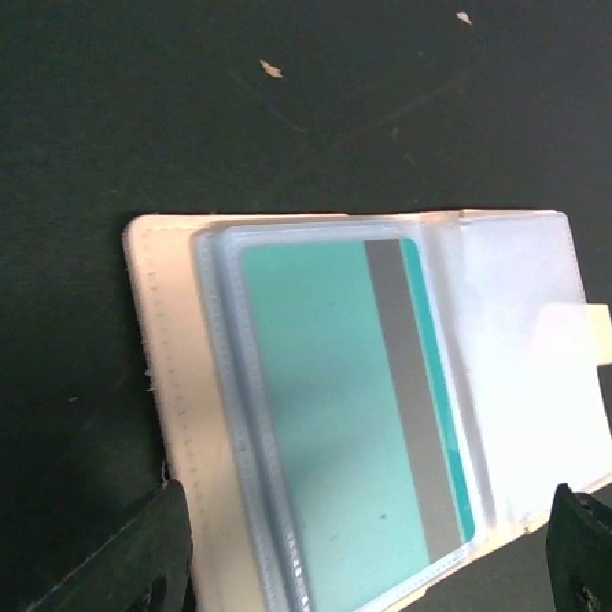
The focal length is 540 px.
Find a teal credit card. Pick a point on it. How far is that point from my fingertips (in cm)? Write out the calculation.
Where the fingertips would meet: pixel (369, 519), depth ≈ 9.6 cm
Teal credit card: pixel (354, 380), depth ≈ 13.3 cm
Forward = object depth − fingertip depth = 13.3 − 9.6 = 3.7 cm
Right of the fingertips ≈ -0.3 cm
Down from the fingertips ≈ -2.2 cm
Total distance = √(forward² + right² + down²) = √(3.7² + (-0.3)² + (-2.2)²) = 4.3 cm
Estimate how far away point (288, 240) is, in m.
0.127
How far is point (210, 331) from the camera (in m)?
0.116
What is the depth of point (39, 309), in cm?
10.2
